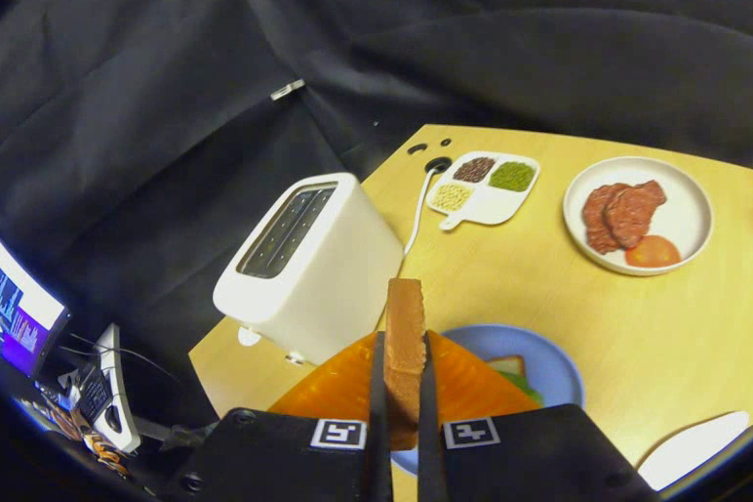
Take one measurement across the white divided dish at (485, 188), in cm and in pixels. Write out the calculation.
Actual size: about 16.6 cm
Opposite edges: (428, 195), (533, 183)
Apparent size = sqrt((533 - 428)^2 + (195 - 183)^2) = 106 px
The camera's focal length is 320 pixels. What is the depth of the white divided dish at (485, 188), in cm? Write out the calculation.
Distance = focal length * actual size / apparent size = 320 * 16.6 / 106 = 50.1 cm
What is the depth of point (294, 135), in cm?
89.9
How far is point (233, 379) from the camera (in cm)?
37.3
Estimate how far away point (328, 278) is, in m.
0.30
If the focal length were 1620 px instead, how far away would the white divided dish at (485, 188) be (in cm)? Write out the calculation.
Distance = focal length * actual size / apparent size = 1620 * 16.6 / 106 = 253.7 cm
